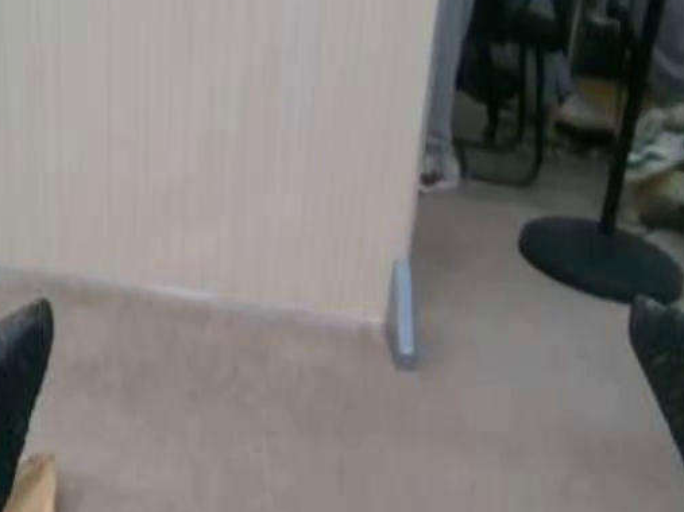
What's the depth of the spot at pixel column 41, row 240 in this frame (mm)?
1225 mm

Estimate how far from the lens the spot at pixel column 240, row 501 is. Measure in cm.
81.6 cm

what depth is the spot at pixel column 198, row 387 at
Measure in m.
1.008 m

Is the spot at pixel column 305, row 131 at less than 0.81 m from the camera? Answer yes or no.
No

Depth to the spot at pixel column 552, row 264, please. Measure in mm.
1646 mm

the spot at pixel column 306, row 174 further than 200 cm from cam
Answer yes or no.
No

